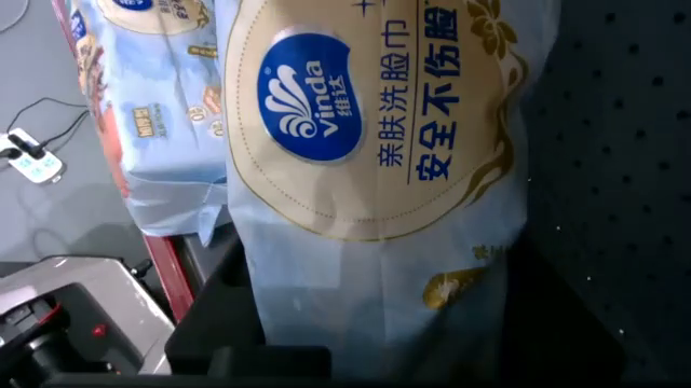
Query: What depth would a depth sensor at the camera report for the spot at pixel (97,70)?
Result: About 193 millimeters
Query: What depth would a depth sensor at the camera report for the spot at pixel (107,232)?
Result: About 1135 millimeters
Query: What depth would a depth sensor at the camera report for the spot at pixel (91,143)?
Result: About 1187 millimeters
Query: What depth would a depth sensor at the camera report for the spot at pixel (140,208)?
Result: About 226 millimeters
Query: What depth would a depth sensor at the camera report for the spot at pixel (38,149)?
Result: About 1137 millimeters
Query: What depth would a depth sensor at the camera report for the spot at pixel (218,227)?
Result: About 276 millimeters
